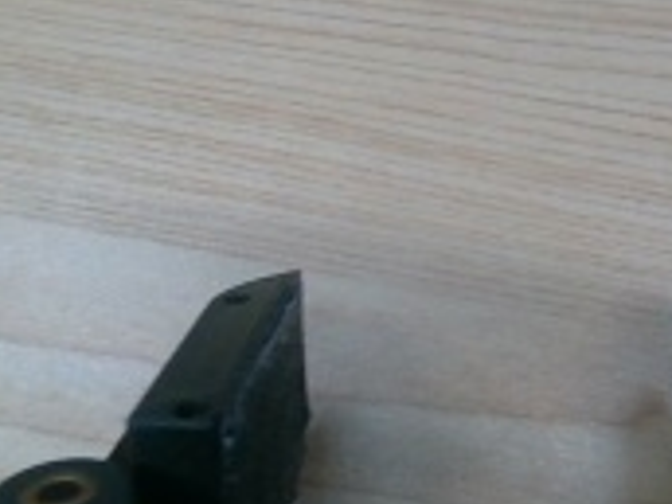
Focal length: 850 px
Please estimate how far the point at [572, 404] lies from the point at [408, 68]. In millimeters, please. 64 mm
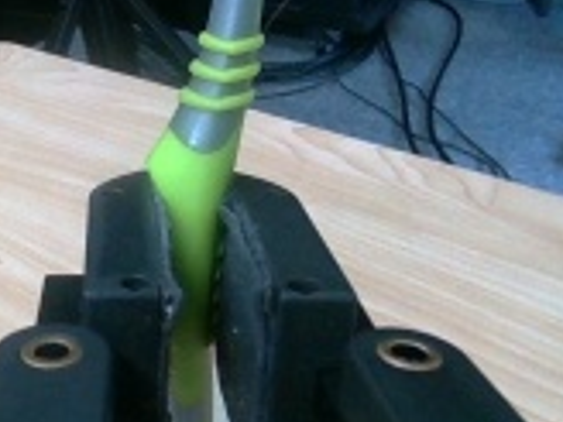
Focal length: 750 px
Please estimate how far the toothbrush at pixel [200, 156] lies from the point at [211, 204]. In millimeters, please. 7 mm
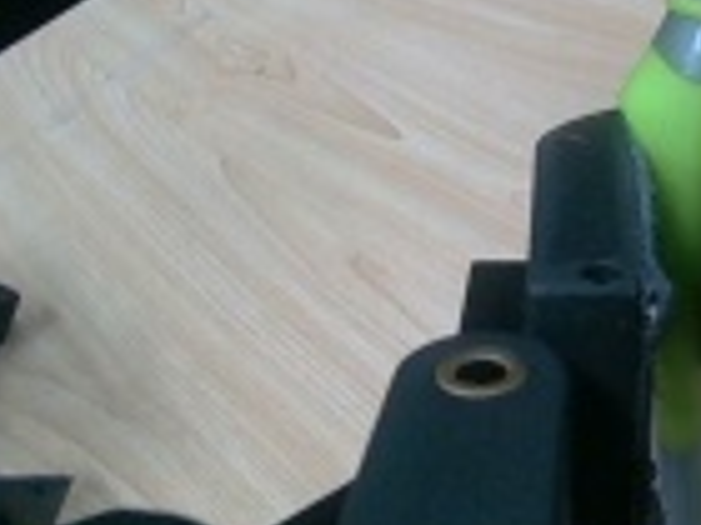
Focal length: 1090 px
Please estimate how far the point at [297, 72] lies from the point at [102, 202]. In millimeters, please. 98 mm
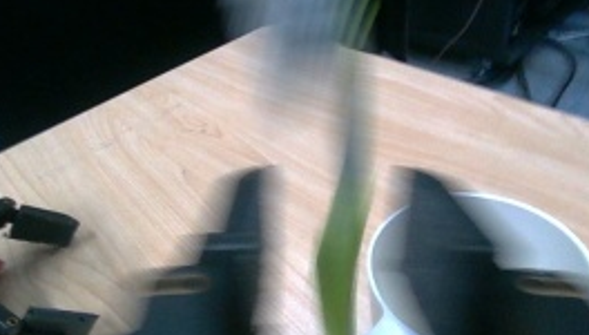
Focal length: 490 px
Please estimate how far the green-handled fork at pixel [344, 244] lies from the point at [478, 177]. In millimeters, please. 280 mm
